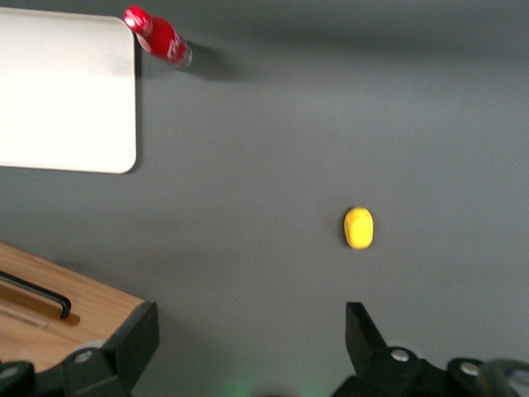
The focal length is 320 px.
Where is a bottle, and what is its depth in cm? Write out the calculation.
Pixel: (159, 37)
Edge pixels: (144, 49), (169, 24)
Apparent span = √((169 - 144)² + (49 - 24)²) = 35 px
True span ≈ 5.0 cm
Distance = focal length · true span / apparent span = 320 · 5.0 / 35 = 45.7 cm
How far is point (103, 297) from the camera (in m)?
0.604
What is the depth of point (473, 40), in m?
0.570
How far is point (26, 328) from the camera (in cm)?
47.8
